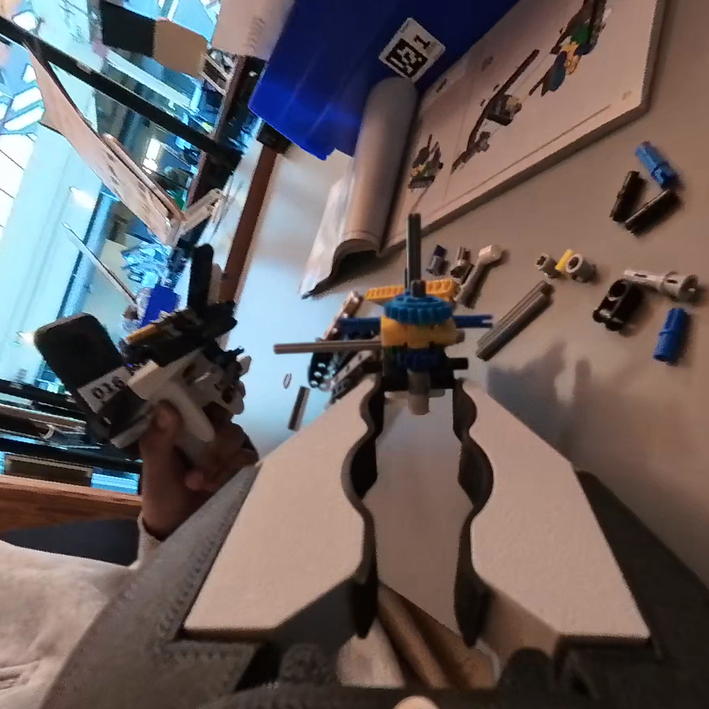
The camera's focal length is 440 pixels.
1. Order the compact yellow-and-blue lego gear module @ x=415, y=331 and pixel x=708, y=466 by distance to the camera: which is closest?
Pixel x=708, y=466.
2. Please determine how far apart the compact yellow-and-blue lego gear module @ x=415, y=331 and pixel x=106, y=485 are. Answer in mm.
3570 mm.
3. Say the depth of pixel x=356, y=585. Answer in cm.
6.6 cm.
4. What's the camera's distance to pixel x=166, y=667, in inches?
2.3 in.
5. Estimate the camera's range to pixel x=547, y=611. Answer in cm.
5.7 cm.
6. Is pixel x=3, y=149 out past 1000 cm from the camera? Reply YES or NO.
NO.
